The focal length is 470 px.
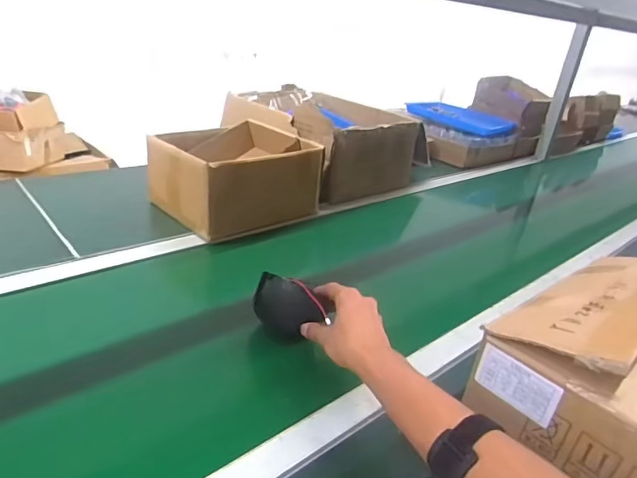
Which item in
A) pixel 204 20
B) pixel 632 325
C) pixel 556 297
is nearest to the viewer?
pixel 632 325

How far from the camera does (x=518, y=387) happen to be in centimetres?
47.1

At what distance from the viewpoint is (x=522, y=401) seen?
1.548 ft

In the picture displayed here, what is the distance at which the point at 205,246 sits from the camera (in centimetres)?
88.7

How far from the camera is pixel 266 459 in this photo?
46.5 centimetres

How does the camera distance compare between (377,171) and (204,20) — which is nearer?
(377,171)

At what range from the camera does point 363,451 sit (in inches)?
17.97

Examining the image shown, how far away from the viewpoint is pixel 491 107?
1.675m

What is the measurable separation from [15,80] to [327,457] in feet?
7.610

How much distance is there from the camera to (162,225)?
94.8 cm

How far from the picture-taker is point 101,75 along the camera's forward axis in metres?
2.232

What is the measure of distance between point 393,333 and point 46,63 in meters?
1.923

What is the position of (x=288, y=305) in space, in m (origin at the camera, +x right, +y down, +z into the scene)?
(-0.039, 0.084, 0.603)

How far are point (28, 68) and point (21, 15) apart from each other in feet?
0.702

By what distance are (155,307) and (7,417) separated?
10.95 inches

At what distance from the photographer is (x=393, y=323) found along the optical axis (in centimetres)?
162.6

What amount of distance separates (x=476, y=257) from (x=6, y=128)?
1.712m

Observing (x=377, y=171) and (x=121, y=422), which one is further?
(x=377, y=171)

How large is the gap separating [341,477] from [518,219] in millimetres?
1594

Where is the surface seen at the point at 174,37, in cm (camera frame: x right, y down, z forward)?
(-69.3, -96.7, 228.2)

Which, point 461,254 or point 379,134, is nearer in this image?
point 379,134

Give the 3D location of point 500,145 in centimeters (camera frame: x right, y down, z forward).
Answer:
(56.6, -29.0, 147.9)

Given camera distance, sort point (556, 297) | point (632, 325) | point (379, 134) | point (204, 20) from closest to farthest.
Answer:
point (632, 325) → point (556, 297) → point (379, 134) → point (204, 20)
